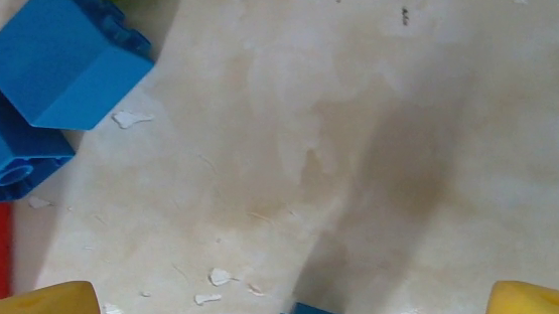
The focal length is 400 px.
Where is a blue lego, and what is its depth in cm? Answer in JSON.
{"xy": [65, 59], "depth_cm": 12.6}
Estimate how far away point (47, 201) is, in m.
0.162
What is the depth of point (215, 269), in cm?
15.4
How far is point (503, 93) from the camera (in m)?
0.141
